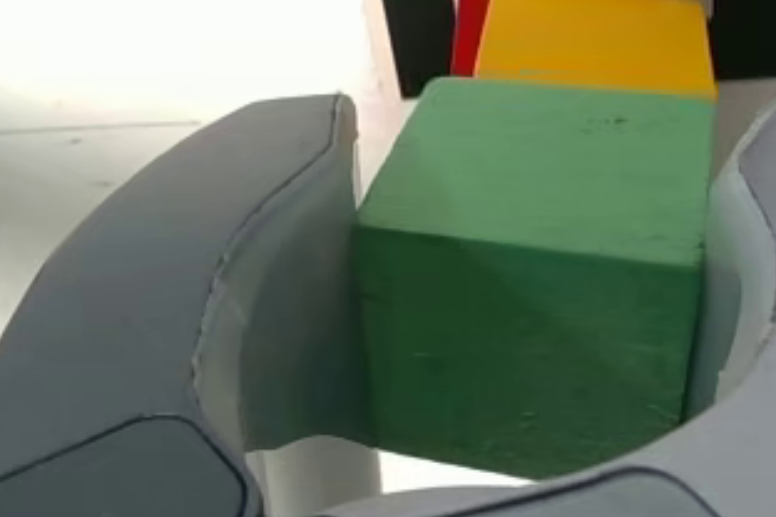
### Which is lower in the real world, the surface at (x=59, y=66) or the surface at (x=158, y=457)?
The surface at (x=59, y=66).

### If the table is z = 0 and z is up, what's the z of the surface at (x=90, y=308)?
6.5 inches.

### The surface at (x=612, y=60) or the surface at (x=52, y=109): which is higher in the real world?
The surface at (x=612, y=60).

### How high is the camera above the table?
8.6 inches.

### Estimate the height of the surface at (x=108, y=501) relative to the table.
7.2 inches.

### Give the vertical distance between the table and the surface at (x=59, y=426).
7.0 inches.

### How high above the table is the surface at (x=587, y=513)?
7.2 inches.

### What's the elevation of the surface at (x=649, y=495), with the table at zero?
7.1 inches.

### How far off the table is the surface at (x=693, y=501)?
7.1 inches.

